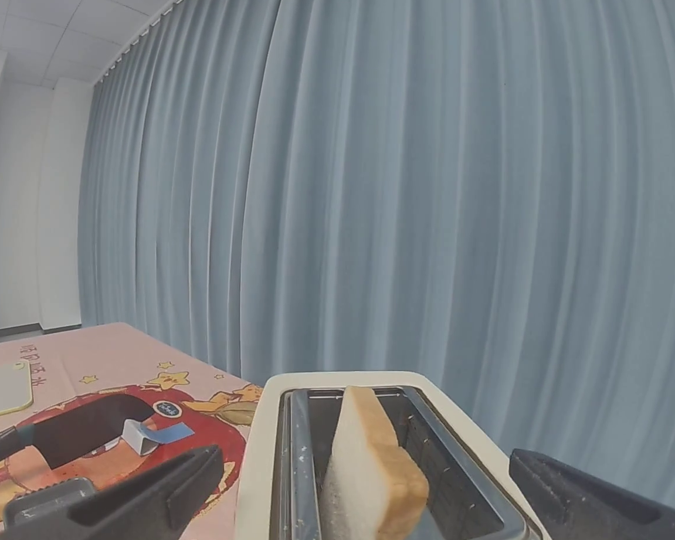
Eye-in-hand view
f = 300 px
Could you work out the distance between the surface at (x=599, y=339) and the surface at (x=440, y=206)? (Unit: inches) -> 22.3 inches
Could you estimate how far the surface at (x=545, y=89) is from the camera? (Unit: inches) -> 25.4 inches
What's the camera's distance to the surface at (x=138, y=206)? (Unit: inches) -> 73.3 inches
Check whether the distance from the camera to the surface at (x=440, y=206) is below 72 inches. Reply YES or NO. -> YES
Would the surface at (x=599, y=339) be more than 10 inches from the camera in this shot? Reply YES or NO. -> YES
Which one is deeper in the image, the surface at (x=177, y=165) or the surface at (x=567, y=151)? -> the surface at (x=177, y=165)
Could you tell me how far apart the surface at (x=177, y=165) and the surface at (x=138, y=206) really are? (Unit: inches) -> 22.4 inches
